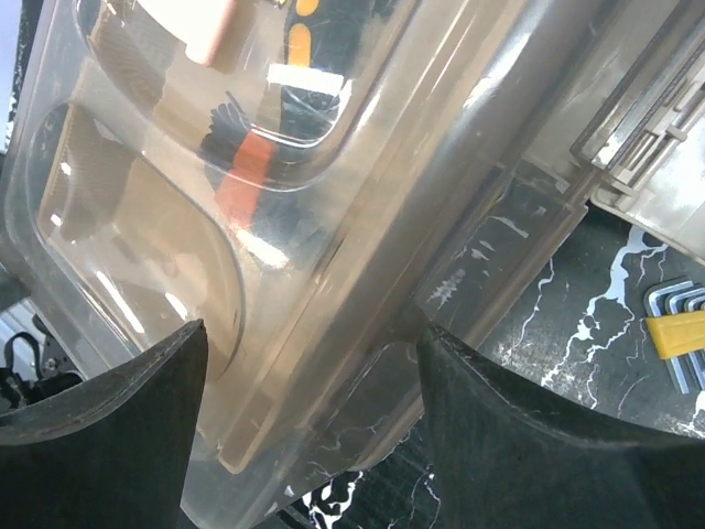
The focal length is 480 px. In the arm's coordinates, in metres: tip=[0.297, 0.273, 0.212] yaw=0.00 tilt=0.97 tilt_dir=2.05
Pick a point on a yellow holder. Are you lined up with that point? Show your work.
Yellow holder: pixel (685, 333)
Where the gripper would land, going straight down: (292, 325)
Offset right in the picture ≈ 0.113 m
Offset up in the picture ≈ -0.023 m
Picture right, in the arm's axes = (cos(yaw), sin(yaw)) = (cos(0.00), sin(0.00)) = (1.000, 0.000)
Picture up, in the arm's axes = (-sin(yaw), cos(yaw)) = (0.000, 1.000)
Move = offset right * picture right + offset up * picture up = 0.113 * (1.000, 0.000) + (-0.023) * (0.000, 1.000) = (0.113, -0.023) m
Goal = tip + move = (0.297, 0.273) + (0.113, -0.023) = (0.410, 0.250) m
Length of the move = sqrt(0.113^2 + (-0.023)^2) = 0.115 m
Lined up (within 0.02 m)? 0.115 >= 0.02, so no
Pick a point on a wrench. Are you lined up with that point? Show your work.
Wrench: pixel (665, 289)
Where the gripper would land, going straight down: (292, 325)
Offset right in the picture ≈ 0.104 m
Offset up in the picture ≈ 0.000 m
Picture right, in the arm's axes = (cos(yaw), sin(yaw)) = (cos(0.00), sin(0.00)) = (1.000, 0.000)
Picture up, in the arm's axes = (-sin(yaw), cos(yaw)) = (0.000, 1.000)
Move = offset right * picture right + offset up * picture up = 0.104 * (1.000, 0.000) + 0.000 * (0.000, 1.000) = (0.104, 0.000) m
Goal = tip + move = (0.297, 0.273) + (0.104, 0.000) = (0.401, 0.273) m
Length of the move = sqrt(0.104^2 + 0.000^2) = 0.104 m
Lined up (within 0.02 m)? 0.104 >= 0.02, so no
